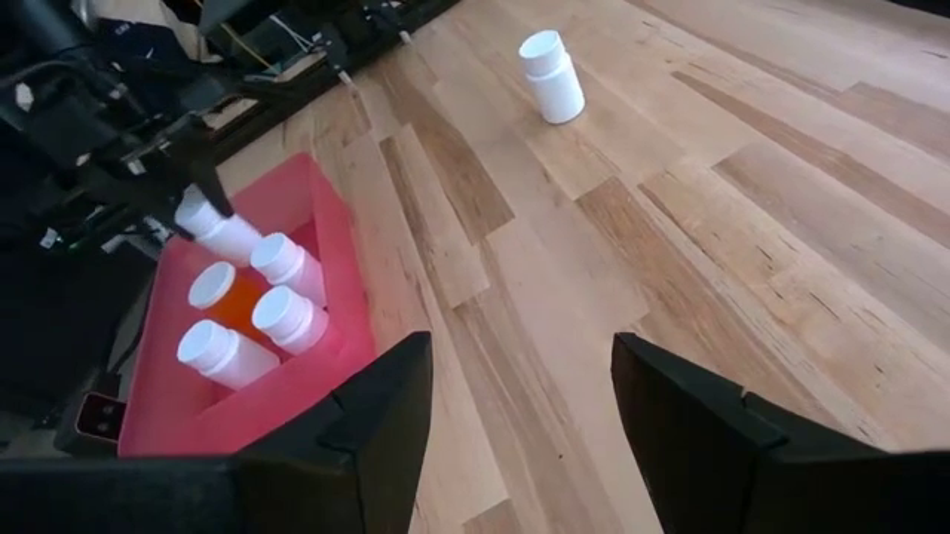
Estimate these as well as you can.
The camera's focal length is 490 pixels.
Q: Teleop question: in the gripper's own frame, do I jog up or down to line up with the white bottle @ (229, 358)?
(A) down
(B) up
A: (A) down
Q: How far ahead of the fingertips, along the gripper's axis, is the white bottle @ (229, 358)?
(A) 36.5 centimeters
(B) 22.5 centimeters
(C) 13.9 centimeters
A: (B) 22.5 centimeters
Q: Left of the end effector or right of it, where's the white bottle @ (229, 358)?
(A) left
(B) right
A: (A) left
